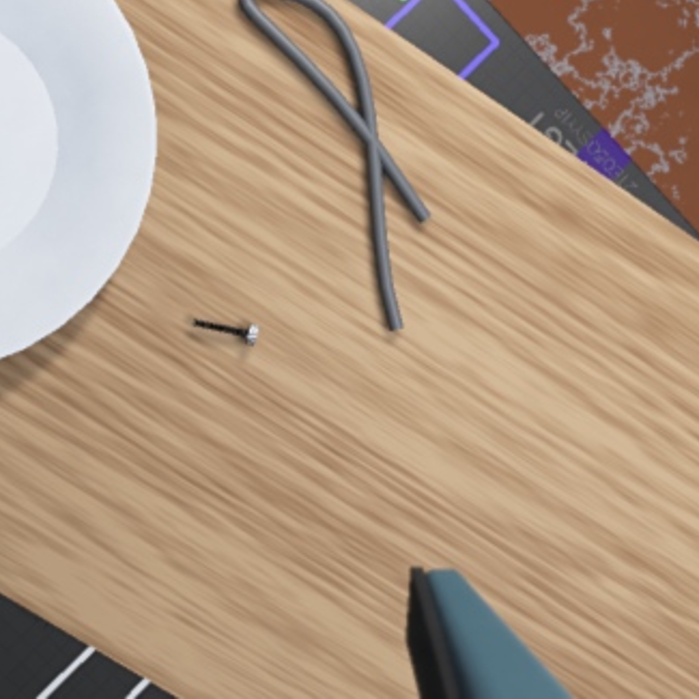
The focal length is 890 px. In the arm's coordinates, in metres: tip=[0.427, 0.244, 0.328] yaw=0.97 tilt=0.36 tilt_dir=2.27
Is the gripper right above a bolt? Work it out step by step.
Bolt: pixel (246, 334)
Spot straight below the gripper: (157, 384)
Gap right in the picture ≈ 0.039 m
Gap up in the picture ≈ 0.022 m
Picture right, in the arm's axes = (cos(yaw), sin(yaw)) = (cos(0.97), sin(0.97)) = (0.565, 0.825)
Picture up, in the arm's axes = (-sin(yaw), cos(yaw)) = (-0.825, 0.565)
Move = gap right × picture right + gap up × picture up = 0.039 × (0.565, 0.825) + 0.022 × (-0.825, 0.565) = (0.004, 0.045) m
Target = tip + move = (0.427, 0.244) + (0.004, 0.045) = (0.431, 0.289) m
Length of the move = √(0.004² + 0.045²) = 0.045 m
Lined up (within 0.02 m)? 0.045 ≥ 0.02, so no
